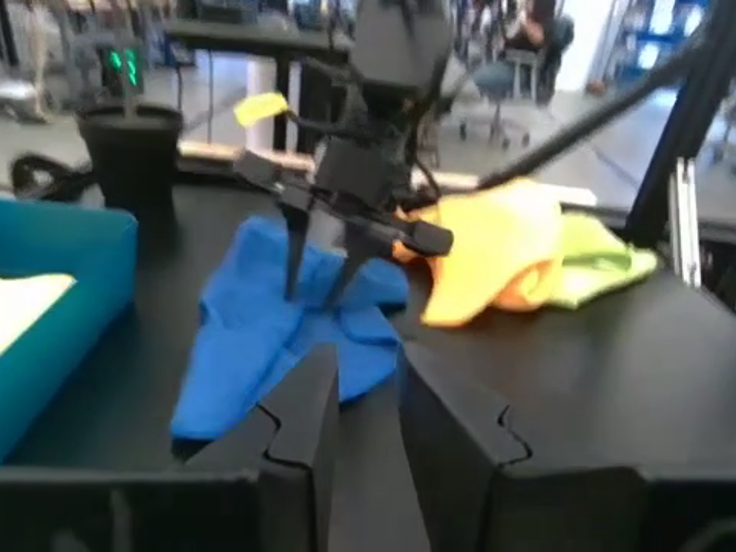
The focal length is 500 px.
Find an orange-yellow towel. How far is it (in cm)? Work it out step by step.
Pixel: (497, 270)
Edges: (430, 266), (559, 237)
Size in pixels = √((559 - 430)² + (266 - 237)²) = 132 px
Physical size ≈ 12.1 cm
Distance = focal length · physical size / size in pixels = 500 · 12.1 / 132 = 45.8 cm
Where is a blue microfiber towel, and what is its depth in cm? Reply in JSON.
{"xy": [262, 330], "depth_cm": 36.7}
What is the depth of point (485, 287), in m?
0.441
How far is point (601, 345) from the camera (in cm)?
42.6
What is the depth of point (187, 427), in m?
0.289
